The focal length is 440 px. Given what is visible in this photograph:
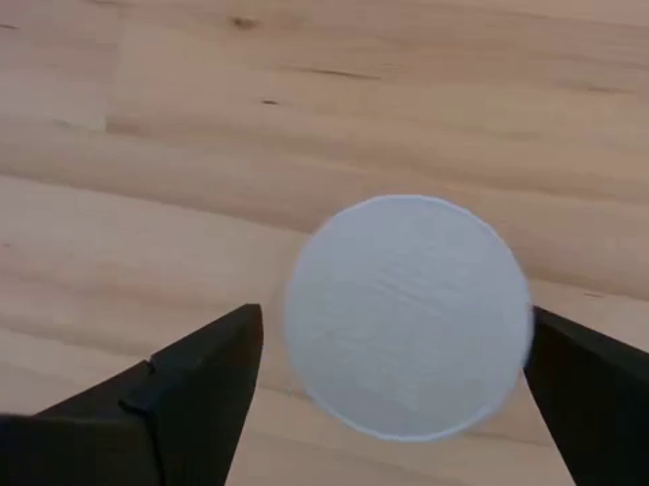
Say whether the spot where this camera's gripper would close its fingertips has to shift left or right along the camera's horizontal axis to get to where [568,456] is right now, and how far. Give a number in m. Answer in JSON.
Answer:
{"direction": "right", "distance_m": 0.030}

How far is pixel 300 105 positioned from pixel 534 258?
9.5 centimetres

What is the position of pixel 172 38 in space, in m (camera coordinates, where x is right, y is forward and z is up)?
(-0.055, 0.163, 0.075)

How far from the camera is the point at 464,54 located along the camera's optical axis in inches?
5.66

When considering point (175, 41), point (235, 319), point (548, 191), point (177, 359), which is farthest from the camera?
point (175, 41)

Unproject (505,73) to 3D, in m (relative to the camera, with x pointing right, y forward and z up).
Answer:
(0.060, 0.141, 0.056)

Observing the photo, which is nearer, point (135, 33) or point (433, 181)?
point (433, 181)

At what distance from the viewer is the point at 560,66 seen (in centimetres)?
13.8

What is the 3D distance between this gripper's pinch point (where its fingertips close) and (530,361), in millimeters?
32

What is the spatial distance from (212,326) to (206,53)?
0.365ft

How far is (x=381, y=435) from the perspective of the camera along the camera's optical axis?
7.9 cm

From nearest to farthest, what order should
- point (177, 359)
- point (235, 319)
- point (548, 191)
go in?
point (177, 359), point (235, 319), point (548, 191)

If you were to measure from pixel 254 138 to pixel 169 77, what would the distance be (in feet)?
0.13

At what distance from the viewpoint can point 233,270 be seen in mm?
158

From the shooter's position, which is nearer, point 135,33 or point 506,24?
point 506,24

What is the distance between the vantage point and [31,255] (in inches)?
6.83

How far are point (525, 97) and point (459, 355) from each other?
0.10 meters

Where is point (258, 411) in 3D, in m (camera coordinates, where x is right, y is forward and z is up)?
(-0.023, 0.156, -0.060)

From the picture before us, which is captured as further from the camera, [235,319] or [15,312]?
[15,312]

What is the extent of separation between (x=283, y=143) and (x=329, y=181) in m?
0.02

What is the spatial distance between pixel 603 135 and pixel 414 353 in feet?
0.35

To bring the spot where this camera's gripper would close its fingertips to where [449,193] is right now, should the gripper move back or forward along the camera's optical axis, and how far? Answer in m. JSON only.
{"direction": "forward", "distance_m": 0.036}

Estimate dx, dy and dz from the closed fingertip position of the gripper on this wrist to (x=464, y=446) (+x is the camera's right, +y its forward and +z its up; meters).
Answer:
(0.029, 0.034, -0.049)

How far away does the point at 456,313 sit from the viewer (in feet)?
0.26

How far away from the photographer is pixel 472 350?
3.07 inches

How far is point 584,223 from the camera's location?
136 millimetres

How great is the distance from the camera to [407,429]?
0.08m
